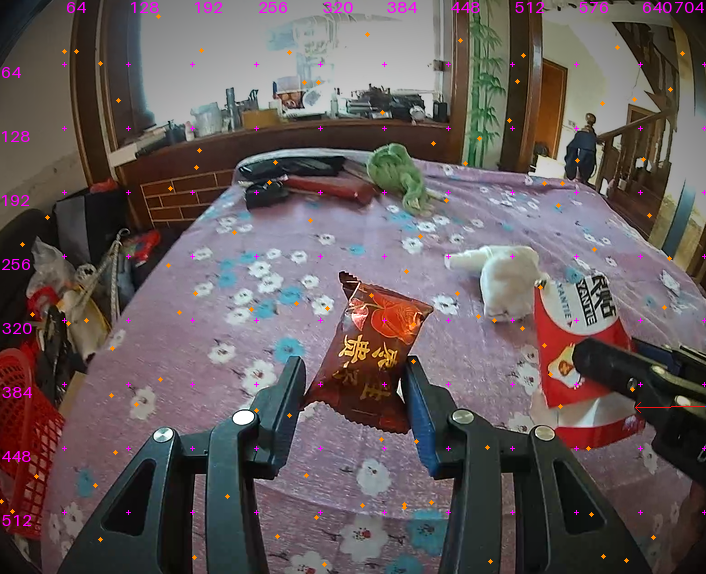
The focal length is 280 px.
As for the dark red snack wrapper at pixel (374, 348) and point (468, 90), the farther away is point (468, 90).
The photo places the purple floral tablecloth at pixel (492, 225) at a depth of 13.4 in.
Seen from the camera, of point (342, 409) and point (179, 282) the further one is point (179, 282).
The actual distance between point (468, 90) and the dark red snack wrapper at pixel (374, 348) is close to 32.8 in.
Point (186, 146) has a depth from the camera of 26.7 in.
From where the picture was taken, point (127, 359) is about 6.6 in away.
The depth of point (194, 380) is 6.4 in.
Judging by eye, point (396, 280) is 9.8 in from the camera.
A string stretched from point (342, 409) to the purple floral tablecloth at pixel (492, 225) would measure 13.2 in.
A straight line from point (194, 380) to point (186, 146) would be 32.6 in long.
